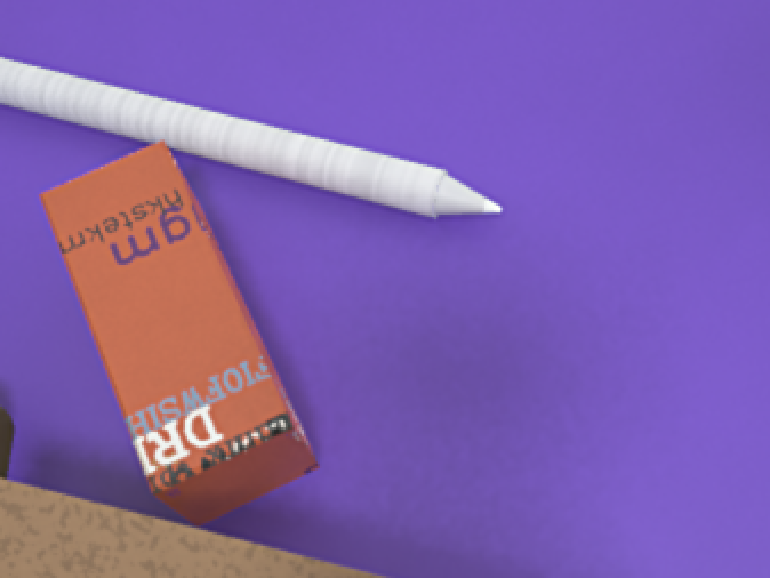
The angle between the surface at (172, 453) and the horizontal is 0 deg.
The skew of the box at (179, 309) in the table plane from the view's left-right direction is 65 deg.
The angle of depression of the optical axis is 64 deg.
